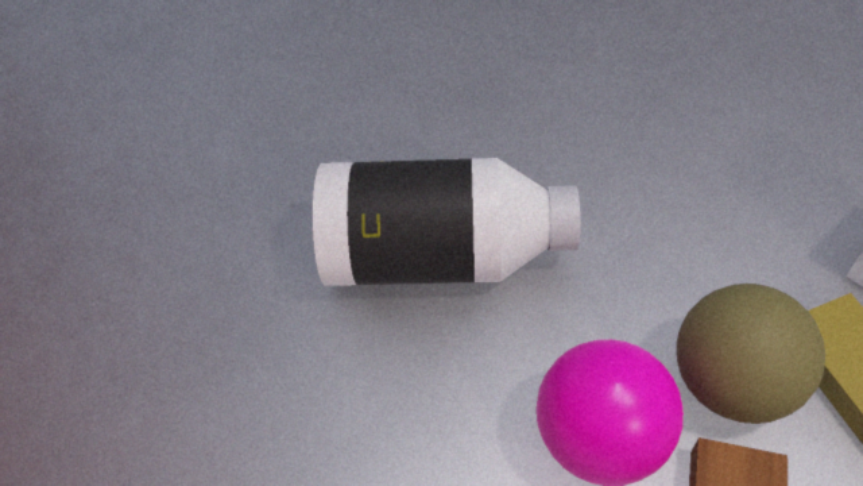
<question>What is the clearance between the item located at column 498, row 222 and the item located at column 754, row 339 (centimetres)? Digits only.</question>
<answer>5.6</answer>
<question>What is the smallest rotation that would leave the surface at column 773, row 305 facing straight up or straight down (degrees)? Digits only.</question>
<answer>15</answer>
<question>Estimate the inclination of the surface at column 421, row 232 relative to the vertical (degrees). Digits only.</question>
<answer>43</answer>
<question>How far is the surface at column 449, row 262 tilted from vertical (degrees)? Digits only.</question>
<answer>13</answer>
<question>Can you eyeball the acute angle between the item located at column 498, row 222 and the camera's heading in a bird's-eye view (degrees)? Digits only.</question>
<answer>85</answer>
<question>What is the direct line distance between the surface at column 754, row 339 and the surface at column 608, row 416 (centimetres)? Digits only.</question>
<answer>6.5</answer>
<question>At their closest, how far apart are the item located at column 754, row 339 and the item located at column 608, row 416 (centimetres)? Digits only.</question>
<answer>0.8</answer>
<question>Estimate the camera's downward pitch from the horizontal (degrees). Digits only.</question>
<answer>54</answer>
